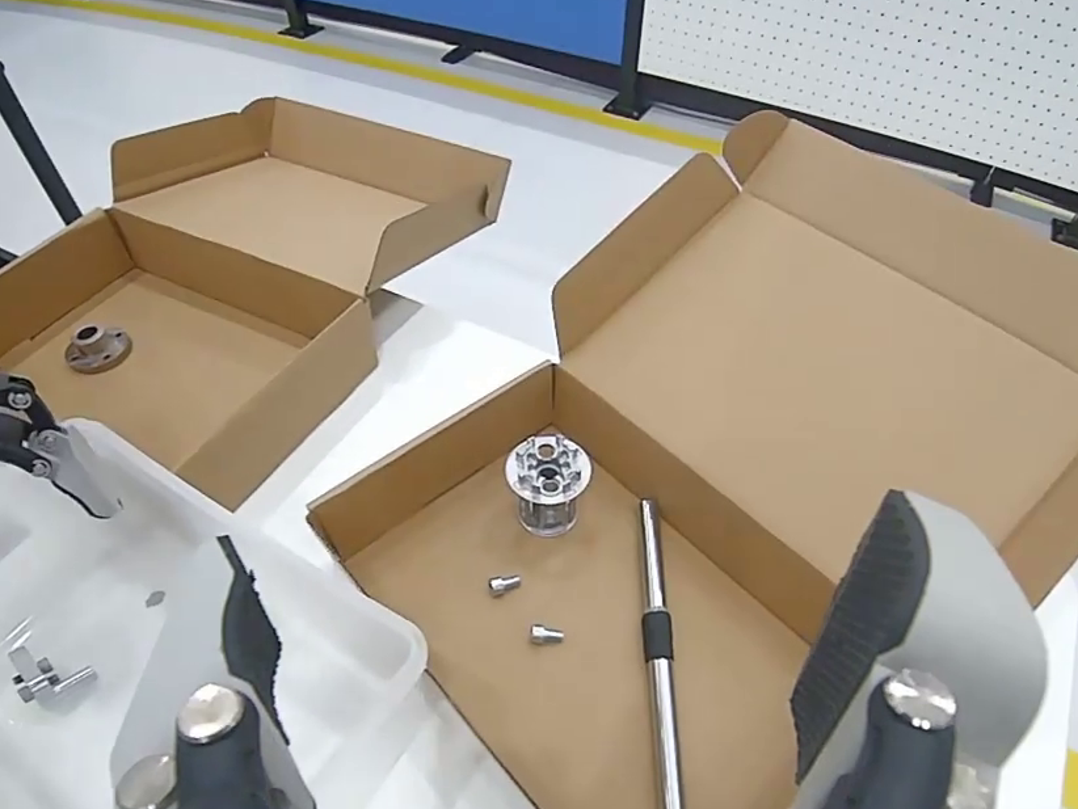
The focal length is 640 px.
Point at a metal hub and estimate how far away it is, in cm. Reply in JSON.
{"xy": [542, 483], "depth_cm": 41.5}
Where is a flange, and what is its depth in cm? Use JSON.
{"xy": [96, 349], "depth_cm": 53.5}
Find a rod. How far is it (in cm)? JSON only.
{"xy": [658, 666], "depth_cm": 39.1}
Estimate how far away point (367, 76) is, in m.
1.745
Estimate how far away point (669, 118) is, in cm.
168.4
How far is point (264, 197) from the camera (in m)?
0.608
